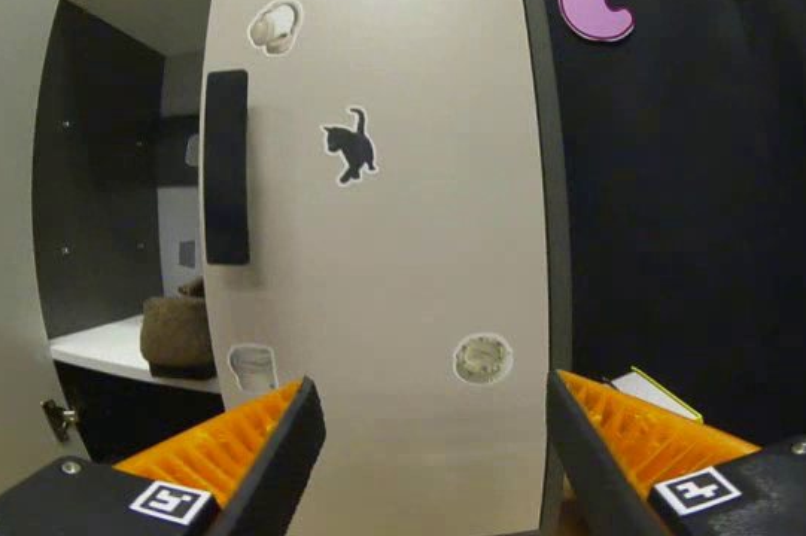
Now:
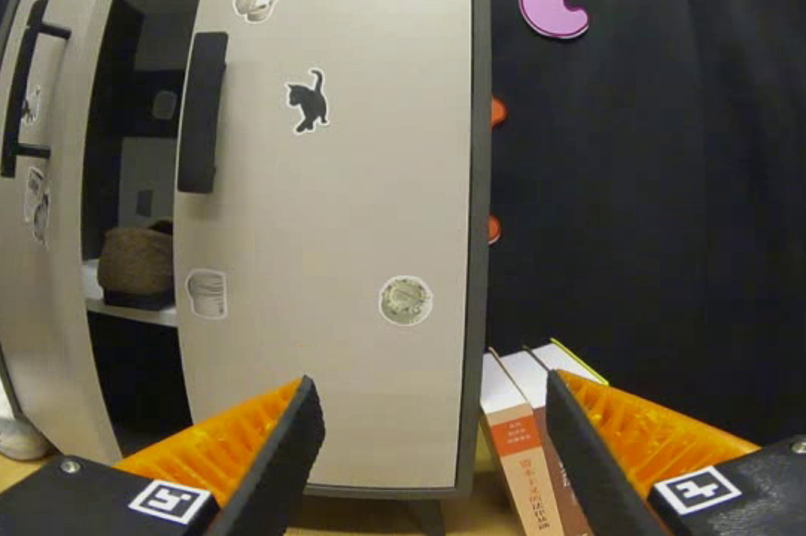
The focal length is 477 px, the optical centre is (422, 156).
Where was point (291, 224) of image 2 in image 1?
[344, 284]
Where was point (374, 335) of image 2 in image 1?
[449, 398]
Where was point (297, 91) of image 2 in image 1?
[336, 134]
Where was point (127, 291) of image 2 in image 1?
[172, 364]
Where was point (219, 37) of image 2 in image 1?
[237, 76]
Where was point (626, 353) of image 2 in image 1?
[708, 375]
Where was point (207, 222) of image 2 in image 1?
[246, 292]
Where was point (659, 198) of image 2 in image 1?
[727, 204]
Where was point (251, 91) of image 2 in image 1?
[281, 134]
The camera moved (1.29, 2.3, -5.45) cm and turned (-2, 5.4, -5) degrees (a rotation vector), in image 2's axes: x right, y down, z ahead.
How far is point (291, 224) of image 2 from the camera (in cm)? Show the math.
Same point in image 1: (344, 284)
Lens distortion: too large to triangulate
Depth ≈ 37.9 cm
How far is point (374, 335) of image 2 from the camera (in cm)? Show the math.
Same point in image 1: (449, 398)
Lens distortion: too large to triangulate
Depth ≈ 37.5 cm
